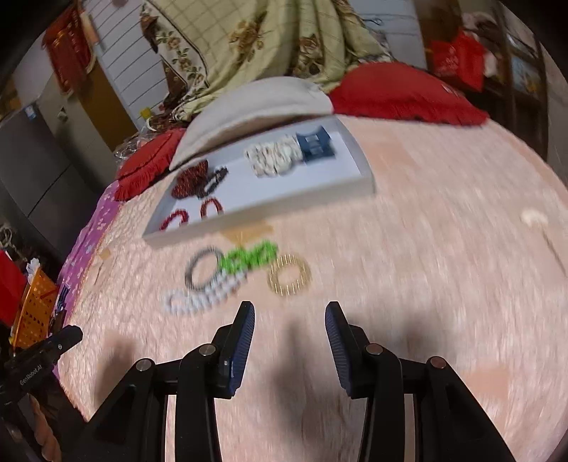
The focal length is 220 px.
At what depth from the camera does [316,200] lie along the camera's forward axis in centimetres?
23.8

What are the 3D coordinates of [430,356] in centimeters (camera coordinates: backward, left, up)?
(-12.2, -10.6, -7.6)

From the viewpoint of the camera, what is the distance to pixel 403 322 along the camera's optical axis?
0.146 m

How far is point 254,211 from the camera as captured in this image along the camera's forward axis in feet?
0.816

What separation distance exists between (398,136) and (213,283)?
0.362 m

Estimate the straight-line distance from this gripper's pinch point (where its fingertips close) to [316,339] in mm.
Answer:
50

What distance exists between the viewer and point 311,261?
8.18 inches

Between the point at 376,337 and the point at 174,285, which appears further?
the point at 174,285

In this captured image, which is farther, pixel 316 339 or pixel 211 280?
pixel 211 280

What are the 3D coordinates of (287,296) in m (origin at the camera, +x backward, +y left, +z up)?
(-0.193, -0.001, -0.039)

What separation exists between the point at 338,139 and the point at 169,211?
329 millimetres

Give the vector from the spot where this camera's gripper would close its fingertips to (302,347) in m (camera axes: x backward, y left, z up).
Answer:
(-0.031, -0.012, -0.037)

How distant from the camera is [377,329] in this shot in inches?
5.91

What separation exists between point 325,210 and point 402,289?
4.87 inches

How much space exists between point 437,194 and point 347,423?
24.7 centimetres

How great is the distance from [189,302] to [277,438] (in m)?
0.166

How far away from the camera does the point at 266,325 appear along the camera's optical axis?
181mm

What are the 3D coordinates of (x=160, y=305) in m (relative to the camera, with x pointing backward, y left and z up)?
(-0.234, 0.156, -0.065)

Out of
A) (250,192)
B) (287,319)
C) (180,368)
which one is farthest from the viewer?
(250,192)

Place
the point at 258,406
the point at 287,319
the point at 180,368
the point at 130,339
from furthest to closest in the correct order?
the point at 130,339, the point at 287,319, the point at 258,406, the point at 180,368

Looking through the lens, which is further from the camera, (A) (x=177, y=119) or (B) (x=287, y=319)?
(A) (x=177, y=119)

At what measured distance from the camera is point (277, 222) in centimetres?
25.4

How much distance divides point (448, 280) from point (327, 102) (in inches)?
15.63

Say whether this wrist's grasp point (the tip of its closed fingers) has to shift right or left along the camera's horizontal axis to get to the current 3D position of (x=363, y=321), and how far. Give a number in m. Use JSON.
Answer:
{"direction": "right", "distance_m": 0.059}

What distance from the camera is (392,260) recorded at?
7.08 inches

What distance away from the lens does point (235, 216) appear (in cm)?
25.4

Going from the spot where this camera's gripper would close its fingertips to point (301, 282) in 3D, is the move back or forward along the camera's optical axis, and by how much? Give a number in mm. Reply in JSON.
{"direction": "forward", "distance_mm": 68}
